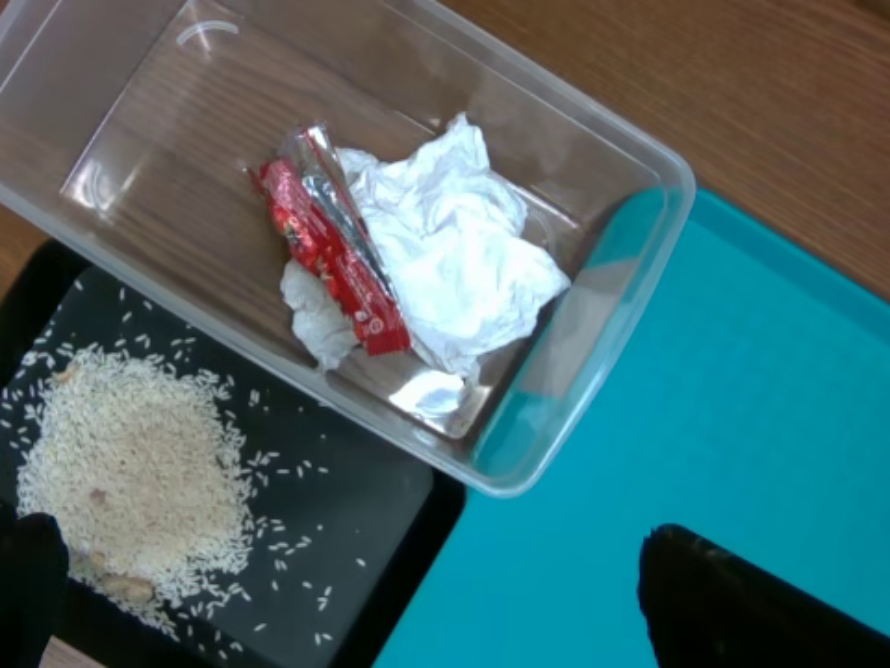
Input: How far forward until the jaws are level with the red wrapper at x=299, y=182? (Unit: centimetres)
Output: 25.5
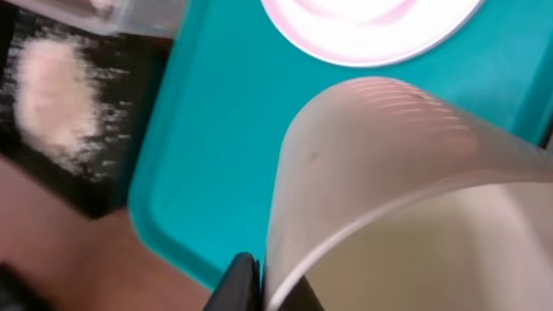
Input: How far forward until the jaws are level with the black tray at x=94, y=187? (Unit: centimetres)
Output: 33.2
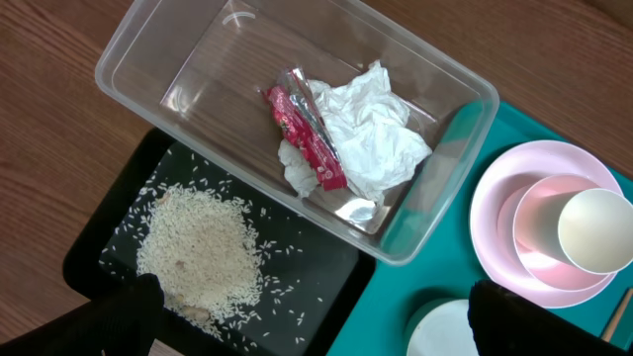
Input: How far forward until the jaws are level with the red wrapper? (Unit: centimetres)
Output: 24.8
